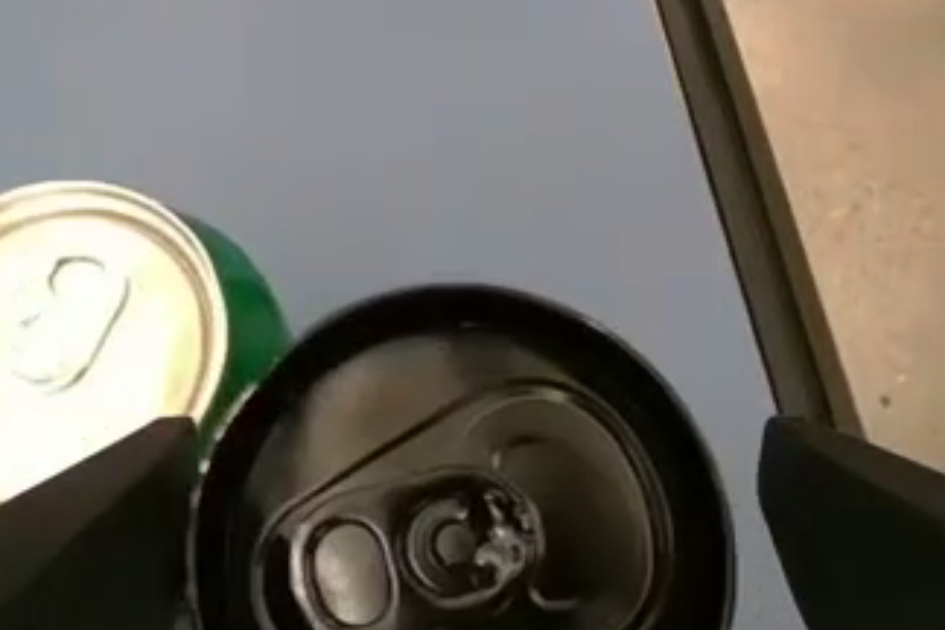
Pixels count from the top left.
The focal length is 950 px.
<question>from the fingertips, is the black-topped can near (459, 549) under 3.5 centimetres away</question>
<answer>yes</answer>
